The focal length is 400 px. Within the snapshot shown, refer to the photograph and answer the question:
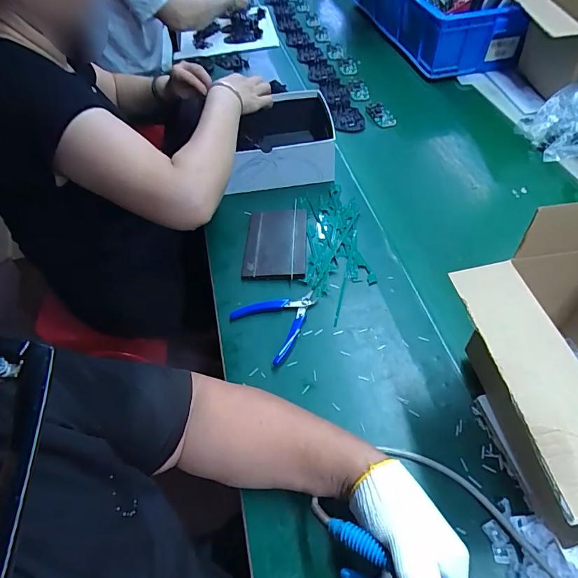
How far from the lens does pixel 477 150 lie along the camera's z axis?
880 millimetres

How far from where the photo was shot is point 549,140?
0.804 metres

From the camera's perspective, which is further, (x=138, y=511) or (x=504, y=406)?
(x=504, y=406)

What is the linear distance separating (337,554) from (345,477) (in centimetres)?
8.2

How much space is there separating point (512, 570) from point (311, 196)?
0.582 m

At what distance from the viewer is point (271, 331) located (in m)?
0.562

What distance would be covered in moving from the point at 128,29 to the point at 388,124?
736 millimetres

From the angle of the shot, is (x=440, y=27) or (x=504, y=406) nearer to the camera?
(x=504, y=406)

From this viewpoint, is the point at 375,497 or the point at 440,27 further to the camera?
the point at 440,27

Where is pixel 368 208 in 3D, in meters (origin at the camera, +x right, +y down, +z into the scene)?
(0.141, -0.142, 0.714)

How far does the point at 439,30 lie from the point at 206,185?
0.789 metres

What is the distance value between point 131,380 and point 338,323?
301 mm

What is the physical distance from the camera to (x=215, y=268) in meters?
0.639

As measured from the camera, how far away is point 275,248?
652mm

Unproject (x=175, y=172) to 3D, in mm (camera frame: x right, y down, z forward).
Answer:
(-143, -147, 508)

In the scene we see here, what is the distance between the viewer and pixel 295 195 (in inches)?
29.14

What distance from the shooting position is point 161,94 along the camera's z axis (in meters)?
0.796

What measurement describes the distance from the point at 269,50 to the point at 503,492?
45.44 inches

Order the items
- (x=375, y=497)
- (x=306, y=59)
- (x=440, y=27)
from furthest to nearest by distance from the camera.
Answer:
(x=306, y=59), (x=440, y=27), (x=375, y=497)

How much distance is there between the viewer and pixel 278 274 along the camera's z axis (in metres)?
0.618

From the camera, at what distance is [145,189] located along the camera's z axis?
51.4 cm

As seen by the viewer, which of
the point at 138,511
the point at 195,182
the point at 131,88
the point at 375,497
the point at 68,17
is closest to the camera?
the point at 138,511

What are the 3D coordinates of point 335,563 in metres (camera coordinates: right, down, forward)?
(0.046, 0.270, 0.395)
